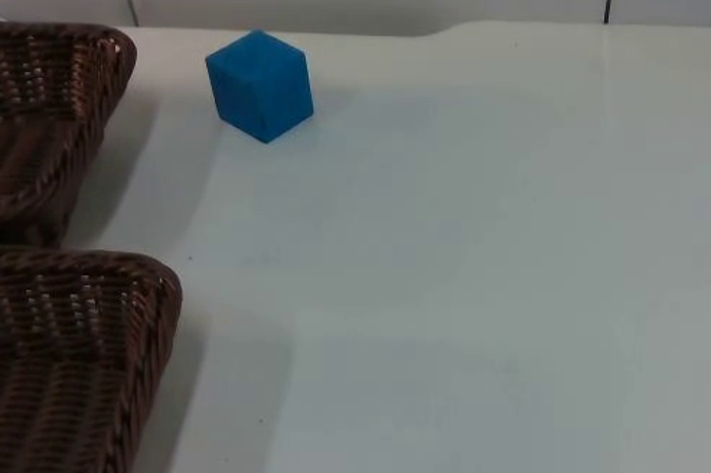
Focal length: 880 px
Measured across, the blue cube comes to 7 centimeters.
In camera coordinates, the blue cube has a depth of 59 centimeters.
